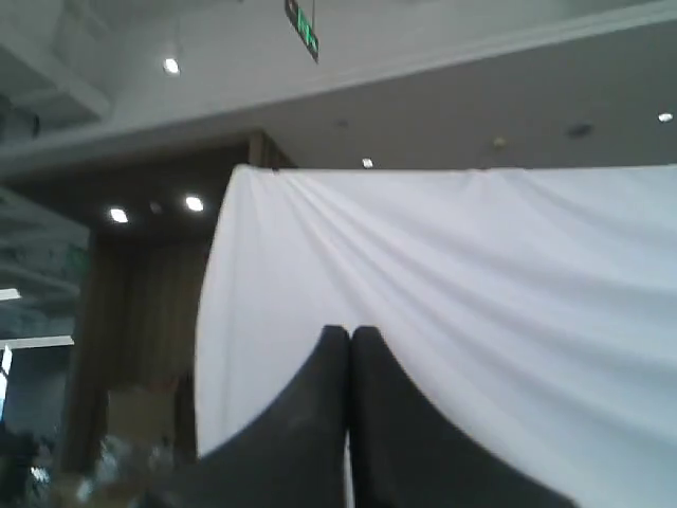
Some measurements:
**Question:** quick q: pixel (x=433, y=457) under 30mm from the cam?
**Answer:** no

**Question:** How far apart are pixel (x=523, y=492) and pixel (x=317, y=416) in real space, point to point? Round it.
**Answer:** 3cm

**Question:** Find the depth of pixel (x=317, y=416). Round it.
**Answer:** 8cm

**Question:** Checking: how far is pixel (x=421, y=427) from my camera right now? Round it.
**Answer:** 7cm

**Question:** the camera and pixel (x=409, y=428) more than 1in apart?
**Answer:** yes

